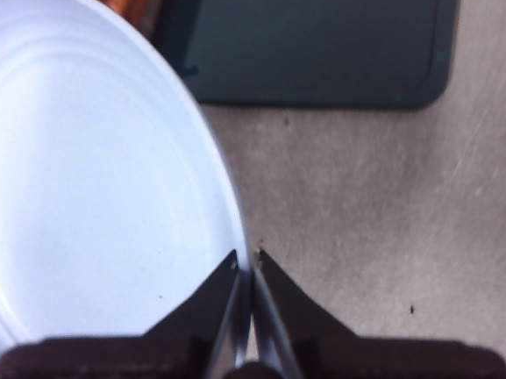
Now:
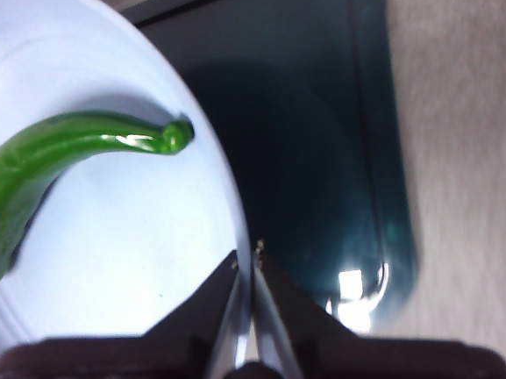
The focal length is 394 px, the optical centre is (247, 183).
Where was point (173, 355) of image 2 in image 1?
on the gripper
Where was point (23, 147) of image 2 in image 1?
out of view
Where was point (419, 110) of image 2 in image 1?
[462, 6]
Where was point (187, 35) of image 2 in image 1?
out of view
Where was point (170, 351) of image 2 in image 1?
on the gripper
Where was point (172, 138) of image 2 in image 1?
out of view
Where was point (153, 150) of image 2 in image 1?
out of view
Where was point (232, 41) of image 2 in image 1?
out of view
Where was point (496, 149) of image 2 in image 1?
[499, 29]
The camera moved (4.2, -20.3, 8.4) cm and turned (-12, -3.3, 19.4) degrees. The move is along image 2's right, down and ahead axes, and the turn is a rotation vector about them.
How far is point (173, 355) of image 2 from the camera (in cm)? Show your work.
Same point in image 1: it moves with the camera, so can't triangulate
Estimated depth ≈ 5.5 cm
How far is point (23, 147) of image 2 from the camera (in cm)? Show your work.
Same point in image 1: out of view, so can't triangulate
Estimated depth ≈ 15.8 cm
